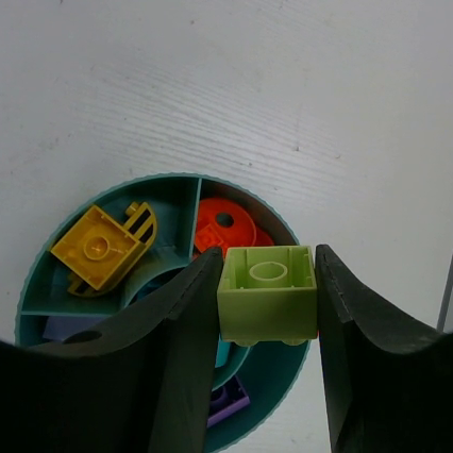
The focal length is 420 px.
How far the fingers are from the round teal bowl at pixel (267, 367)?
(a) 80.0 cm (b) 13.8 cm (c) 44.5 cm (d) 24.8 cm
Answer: b
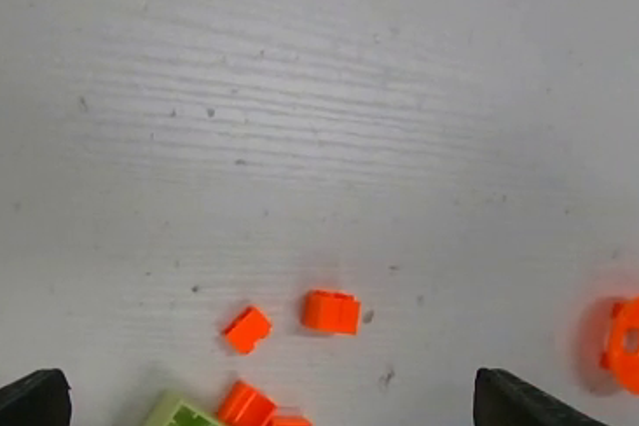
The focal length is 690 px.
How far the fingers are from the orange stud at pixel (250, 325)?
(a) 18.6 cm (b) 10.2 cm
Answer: b
